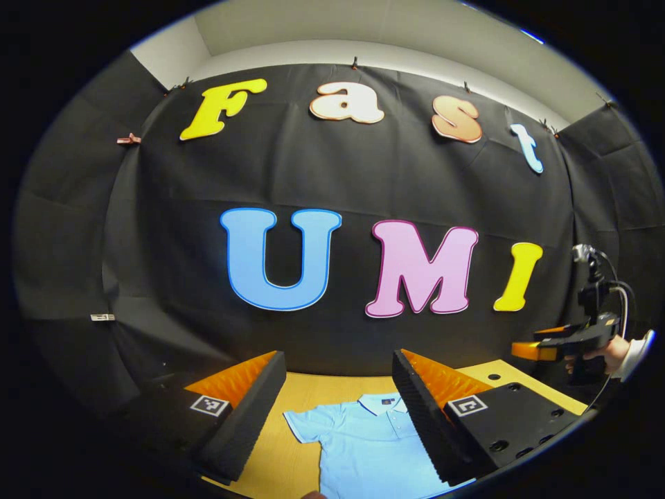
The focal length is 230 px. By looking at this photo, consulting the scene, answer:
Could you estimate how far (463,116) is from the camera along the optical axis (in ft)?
1.917

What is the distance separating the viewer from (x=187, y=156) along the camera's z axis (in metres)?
0.535

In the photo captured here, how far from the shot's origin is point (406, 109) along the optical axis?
0.578m

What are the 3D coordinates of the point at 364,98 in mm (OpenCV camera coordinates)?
(96, -570, 578)

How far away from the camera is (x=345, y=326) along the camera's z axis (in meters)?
0.622

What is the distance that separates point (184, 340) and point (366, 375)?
66.9cm

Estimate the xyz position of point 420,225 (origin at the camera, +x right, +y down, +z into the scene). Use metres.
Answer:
(0.243, -0.076, 0.586)

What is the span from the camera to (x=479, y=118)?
568 mm

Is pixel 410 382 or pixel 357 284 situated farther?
pixel 357 284

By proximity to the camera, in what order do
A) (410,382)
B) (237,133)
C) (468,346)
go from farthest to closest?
(468,346) > (237,133) > (410,382)

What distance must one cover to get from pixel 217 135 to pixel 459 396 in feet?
2.578

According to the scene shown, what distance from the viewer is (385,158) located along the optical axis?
57.6 cm

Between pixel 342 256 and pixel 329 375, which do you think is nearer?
pixel 342 256

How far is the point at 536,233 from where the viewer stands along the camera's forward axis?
58.3 centimetres

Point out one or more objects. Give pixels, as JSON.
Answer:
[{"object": "shirt", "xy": [369, 446]}]

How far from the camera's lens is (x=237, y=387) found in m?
0.088

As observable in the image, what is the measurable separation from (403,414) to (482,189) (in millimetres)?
821

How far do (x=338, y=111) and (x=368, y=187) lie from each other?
1.018ft
